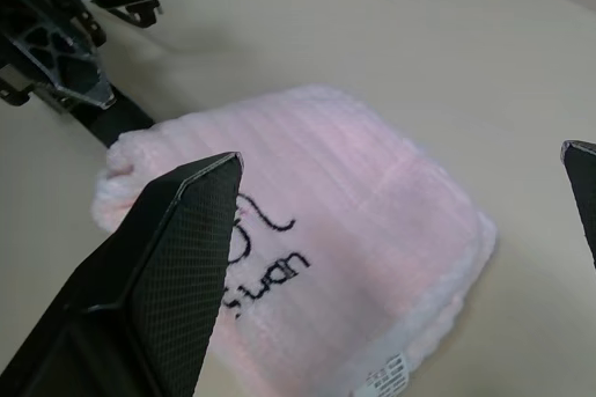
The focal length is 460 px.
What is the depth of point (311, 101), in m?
0.261
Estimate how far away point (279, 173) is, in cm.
22.0
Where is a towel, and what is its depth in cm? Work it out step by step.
Pixel: (330, 196)
Opposite edges: (196, 112), (419, 364)
Size in the image = √((419 - 196)² + (364 - 112)²) = 337 px
Real size ≈ 16.0 cm
Distance from the camera = focal length · real size / size in the image = 460 · 16.0 / 337 = 21.8 cm
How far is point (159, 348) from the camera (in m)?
0.062
